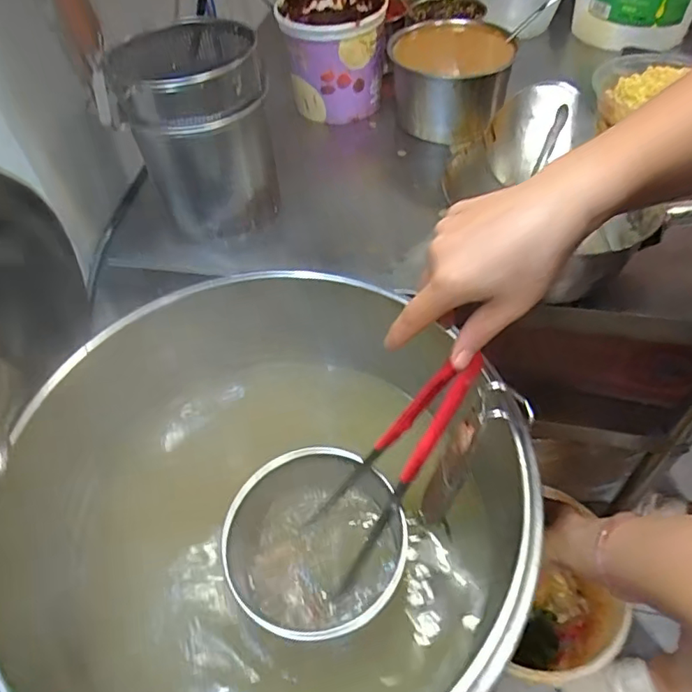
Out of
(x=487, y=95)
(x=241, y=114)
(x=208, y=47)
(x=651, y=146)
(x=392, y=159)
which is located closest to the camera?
(x=651, y=146)

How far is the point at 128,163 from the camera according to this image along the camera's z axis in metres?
0.672

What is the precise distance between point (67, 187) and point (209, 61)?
229mm

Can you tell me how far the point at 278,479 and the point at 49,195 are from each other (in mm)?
434

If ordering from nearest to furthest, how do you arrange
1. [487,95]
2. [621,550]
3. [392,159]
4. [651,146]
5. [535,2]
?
[651,146] < [621,550] < [487,95] < [392,159] < [535,2]

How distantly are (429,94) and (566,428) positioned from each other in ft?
1.642

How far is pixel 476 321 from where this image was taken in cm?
36.7

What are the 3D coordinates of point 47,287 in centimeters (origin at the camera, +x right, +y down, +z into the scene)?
(-36.0, -7.1, 66.7)

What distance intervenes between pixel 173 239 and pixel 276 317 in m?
0.151

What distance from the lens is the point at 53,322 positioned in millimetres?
699

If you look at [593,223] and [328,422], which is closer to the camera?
[593,223]

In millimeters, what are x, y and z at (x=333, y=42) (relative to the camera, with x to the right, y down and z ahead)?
(-16, -395, 702)

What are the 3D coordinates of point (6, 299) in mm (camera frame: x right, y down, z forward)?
(-400, -56, 653)

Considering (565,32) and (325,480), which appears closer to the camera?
(325,480)

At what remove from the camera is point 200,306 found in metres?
0.621

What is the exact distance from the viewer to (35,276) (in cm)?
65.3

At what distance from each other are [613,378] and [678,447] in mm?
146

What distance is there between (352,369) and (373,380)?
29mm

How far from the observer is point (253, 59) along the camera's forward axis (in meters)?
0.523

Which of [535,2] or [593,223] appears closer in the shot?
[593,223]

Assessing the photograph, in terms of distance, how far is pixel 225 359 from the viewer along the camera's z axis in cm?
64.7

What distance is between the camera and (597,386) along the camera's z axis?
760 mm

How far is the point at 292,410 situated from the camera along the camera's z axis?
0.655 m
